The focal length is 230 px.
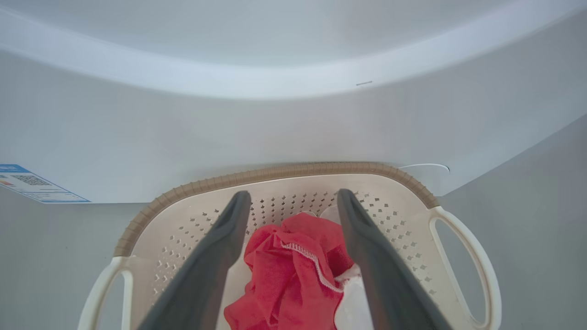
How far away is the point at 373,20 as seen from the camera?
0.122 metres

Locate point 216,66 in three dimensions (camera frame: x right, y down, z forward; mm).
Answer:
(-48, -59, 140)

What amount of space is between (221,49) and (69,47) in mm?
84

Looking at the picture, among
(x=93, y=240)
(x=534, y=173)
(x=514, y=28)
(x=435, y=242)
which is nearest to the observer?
(x=514, y=28)

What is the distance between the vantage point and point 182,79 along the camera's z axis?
14.2cm

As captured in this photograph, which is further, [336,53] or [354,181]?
[354,181]

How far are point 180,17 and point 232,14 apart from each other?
27 mm

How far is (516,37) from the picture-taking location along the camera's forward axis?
0.114 m

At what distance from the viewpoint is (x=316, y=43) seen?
132mm

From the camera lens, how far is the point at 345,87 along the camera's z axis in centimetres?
14.5

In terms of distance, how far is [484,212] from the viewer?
0.379m

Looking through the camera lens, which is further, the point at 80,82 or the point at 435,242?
the point at 435,242

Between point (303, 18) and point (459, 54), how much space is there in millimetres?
90

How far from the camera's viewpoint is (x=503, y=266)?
13.33 inches

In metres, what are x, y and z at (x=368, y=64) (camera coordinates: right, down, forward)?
(0.048, -0.060, 0.139)

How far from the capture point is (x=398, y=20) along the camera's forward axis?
121 mm

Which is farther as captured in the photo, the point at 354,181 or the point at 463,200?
the point at 463,200

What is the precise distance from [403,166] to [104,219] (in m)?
0.412

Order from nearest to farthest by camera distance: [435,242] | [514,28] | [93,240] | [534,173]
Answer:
[514,28]
[435,242]
[93,240]
[534,173]

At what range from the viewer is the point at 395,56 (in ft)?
0.439

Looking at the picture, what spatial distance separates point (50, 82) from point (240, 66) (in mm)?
113

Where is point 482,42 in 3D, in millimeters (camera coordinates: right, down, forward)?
(104, -64, 117)

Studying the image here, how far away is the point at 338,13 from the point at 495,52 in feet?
0.308
